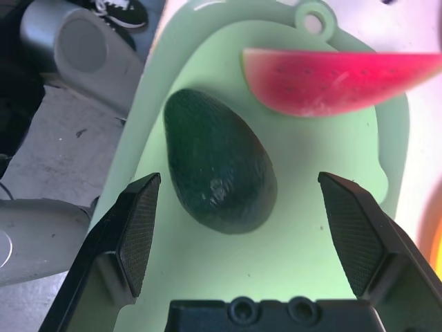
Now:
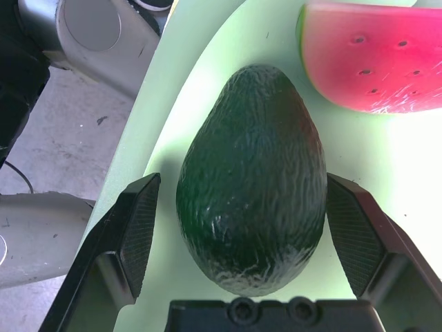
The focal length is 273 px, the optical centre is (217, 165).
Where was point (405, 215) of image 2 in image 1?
hidden
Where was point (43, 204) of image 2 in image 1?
[40, 208]
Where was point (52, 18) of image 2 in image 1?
[51, 45]
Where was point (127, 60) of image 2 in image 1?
[113, 78]
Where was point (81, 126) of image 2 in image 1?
[60, 139]
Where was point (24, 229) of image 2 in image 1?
[25, 230]
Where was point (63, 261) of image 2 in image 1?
[61, 259]
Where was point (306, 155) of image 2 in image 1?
[252, 143]
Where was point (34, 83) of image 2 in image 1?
[33, 100]
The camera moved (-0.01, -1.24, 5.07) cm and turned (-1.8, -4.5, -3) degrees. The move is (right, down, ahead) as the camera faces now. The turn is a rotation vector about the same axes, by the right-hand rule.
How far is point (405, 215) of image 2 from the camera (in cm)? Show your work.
Match in image 1: hidden, so can't triangulate
Depth ≈ 14.3 cm
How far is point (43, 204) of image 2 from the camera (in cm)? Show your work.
Match in image 1: (40, 208)
Lens distortion: small
With the camera's turn undone = (40, 208) rotated by (1.8, 4.5, 3) degrees = (68, 189)
Shift in x = 68 - 43 = 25 px
Pixels from centre = 68 - 217 = -149 px
Depth = (focal length · move right - pixels from centre · move ahead) / shift = (273 · (-0.01) - (-149) · 5.07) / 25 = (-2.73 - (-755.43)) / 25 = 752.7 / 25 = 30.1 cm
